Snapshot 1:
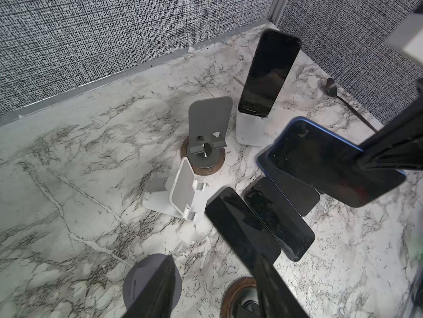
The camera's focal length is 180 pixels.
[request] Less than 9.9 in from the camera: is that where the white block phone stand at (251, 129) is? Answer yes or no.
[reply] no
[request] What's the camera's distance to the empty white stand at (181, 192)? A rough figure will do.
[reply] 10 in from the camera.
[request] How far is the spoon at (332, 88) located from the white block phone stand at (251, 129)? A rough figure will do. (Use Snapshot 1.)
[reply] Roughly 12 in in a straight line.
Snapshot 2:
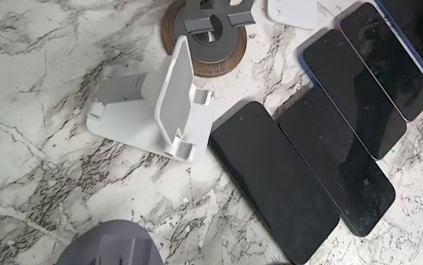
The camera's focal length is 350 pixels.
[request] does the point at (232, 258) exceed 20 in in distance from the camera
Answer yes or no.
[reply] no
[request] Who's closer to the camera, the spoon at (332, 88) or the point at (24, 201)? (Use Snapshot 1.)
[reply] The point at (24, 201), I think.
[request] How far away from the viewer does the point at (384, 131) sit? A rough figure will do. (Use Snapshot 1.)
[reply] Roughly 7 in.
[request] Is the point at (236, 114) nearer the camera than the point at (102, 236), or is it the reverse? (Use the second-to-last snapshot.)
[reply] The point at (102, 236) is nearer.
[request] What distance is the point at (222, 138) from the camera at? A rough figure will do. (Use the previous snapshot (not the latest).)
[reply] Roughly 13 in from the viewpoint.
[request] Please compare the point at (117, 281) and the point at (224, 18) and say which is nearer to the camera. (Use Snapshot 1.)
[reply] The point at (117, 281) is closest.
